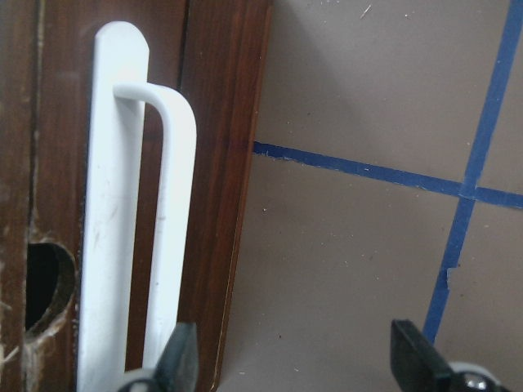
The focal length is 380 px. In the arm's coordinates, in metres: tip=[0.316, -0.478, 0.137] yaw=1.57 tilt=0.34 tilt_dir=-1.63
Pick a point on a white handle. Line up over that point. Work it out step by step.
White handle: at (120, 87)
Going straight down, the gripper lands at: (342, 256)
Gap right in the picture ≈ -0.056 m
Gap up in the picture ≈ 0.103 m
Picture right, in the arm's axes = (cos(yaw), sin(yaw)) = (cos(1.57), sin(1.57)) = (0.001, 1.000)
Picture up, in the arm's axes = (-sin(yaw), cos(yaw)) = (-1.000, 0.001)
Move = gap right × picture right + gap up × picture up = -0.056 × (0.001, 1.000) + 0.103 × (-1.000, 0.001) = (-0.103, -0.056) m
New position = tip + move = (0.316, -0.478) + (-0.103, -0.056) = (0.213, -0.534) m
Distance to move = √((-0.103)² + (-0.056)²) = 0.117 m
Lined up to begin with (within 0.02 m)? 0.117 ≥ 0.02, so no
